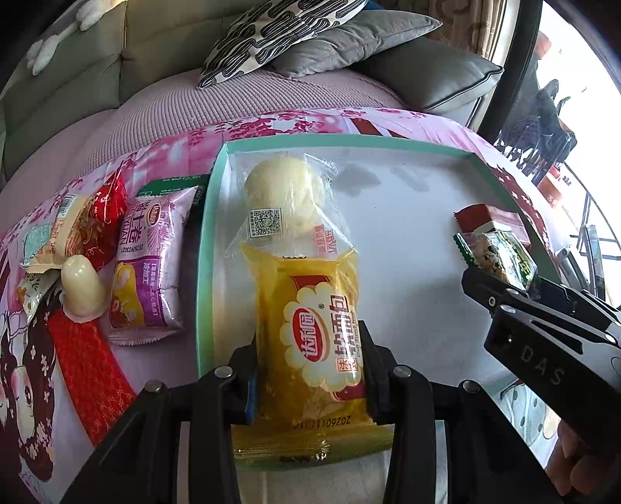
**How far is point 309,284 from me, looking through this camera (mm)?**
Roughly 92 mm.

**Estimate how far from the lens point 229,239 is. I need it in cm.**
15.6 cm from the camera.

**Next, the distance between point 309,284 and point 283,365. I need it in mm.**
Just about 32 mm.

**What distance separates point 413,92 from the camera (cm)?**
About 35.5 cm from the camera.

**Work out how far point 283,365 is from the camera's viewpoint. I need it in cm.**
Estimated at 7.6 cm.

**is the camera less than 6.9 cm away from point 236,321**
No.

